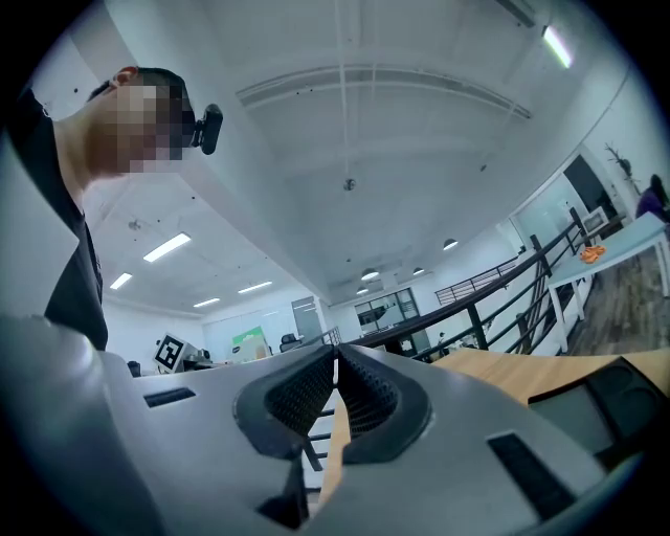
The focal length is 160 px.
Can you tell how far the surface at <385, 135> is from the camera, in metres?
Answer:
2.10
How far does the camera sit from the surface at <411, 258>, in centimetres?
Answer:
724
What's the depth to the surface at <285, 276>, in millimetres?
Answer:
6045
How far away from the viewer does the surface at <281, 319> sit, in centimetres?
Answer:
556
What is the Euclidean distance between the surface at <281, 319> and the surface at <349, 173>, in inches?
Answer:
206
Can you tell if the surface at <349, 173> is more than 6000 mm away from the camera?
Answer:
no
